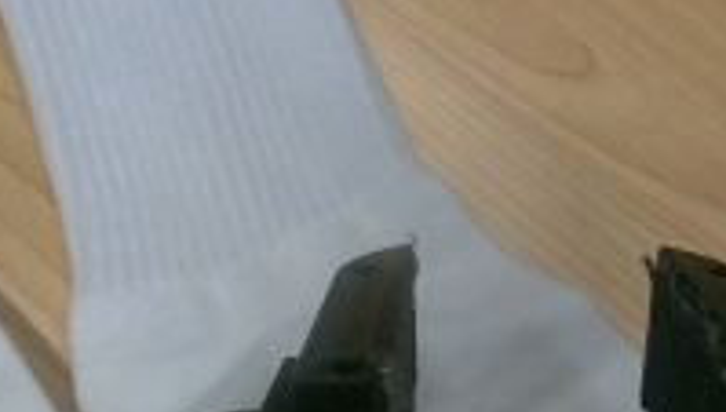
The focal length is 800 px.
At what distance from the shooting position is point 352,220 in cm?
16.9

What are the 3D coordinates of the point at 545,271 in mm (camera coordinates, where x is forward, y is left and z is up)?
(165, -39, -14)

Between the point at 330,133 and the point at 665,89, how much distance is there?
0.078m

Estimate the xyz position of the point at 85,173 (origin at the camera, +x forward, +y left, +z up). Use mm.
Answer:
(173, 57, 6)

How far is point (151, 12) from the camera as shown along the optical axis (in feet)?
0.614

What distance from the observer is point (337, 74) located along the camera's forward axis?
0.182 meters

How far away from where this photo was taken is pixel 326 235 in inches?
6.62

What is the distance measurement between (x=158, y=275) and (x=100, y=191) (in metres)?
0.022

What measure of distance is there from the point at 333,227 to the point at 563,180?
0.051 meters

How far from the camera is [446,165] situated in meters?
0.174

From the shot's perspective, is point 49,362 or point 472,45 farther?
point 472,45

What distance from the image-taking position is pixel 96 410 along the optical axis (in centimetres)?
15.6

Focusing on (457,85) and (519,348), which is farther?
(457,85)

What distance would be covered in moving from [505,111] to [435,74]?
0.018 meters

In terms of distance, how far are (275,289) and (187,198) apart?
2.7cm

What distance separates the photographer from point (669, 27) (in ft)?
0.614

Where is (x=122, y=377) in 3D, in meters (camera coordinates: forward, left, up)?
(0.158, 0.046, -0.034)

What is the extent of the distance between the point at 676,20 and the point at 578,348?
0.085 meters

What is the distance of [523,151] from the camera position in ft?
0.575

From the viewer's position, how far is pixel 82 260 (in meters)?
0.167
